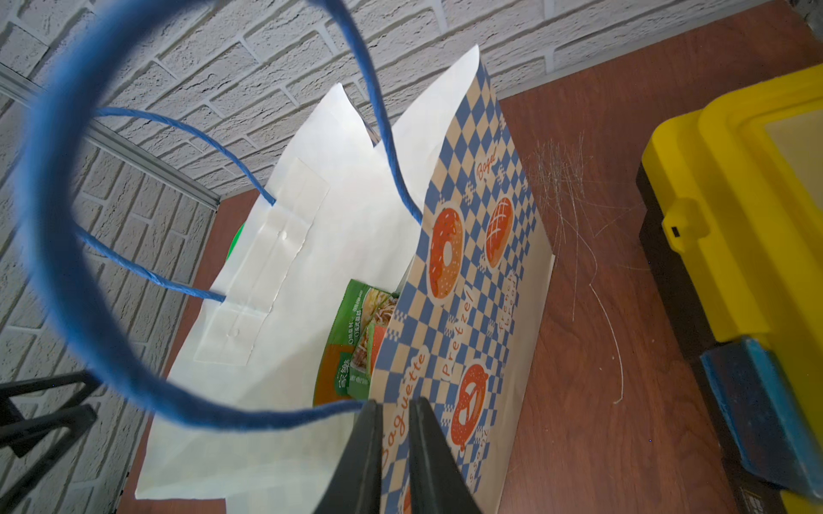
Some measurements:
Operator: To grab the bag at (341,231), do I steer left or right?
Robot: I'd say left.
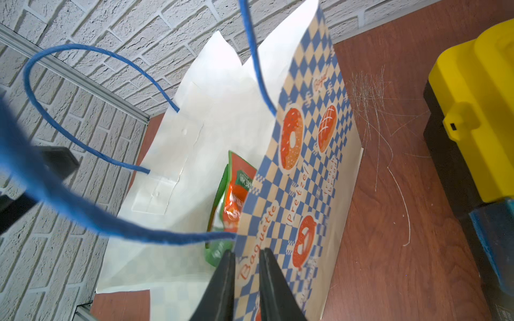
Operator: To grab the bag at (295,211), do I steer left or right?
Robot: I'd say right.
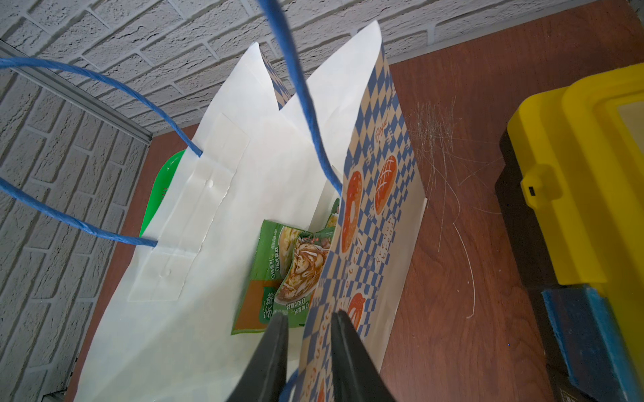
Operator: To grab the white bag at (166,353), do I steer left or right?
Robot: I'd say left.
